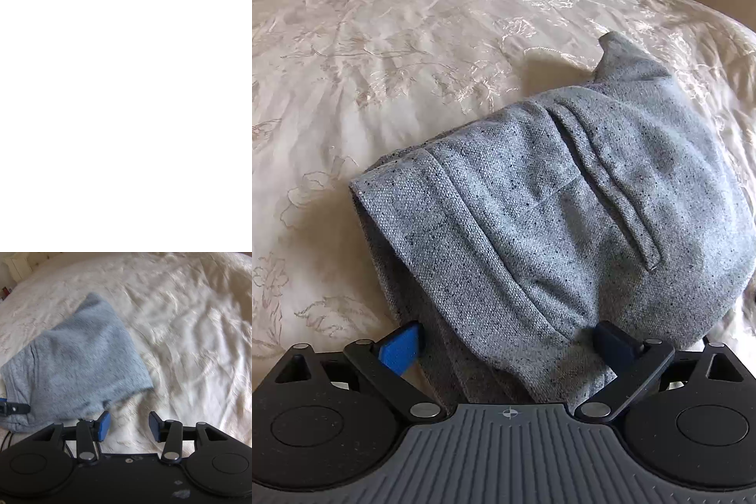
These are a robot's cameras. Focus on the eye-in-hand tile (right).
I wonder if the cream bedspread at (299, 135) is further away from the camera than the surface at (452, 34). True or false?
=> False.
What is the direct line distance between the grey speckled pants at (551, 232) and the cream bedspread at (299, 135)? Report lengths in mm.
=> Roughly 204 millimetres in a straight line.
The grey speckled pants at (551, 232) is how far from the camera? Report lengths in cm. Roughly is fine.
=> It's roughly 13 centimetres from the lens.
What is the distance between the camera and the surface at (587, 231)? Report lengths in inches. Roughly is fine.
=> I'd say 5 inches.
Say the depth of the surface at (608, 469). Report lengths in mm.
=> Its depth is about 40 millimetres.
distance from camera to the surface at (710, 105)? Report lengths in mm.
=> 285 millimetres or so.
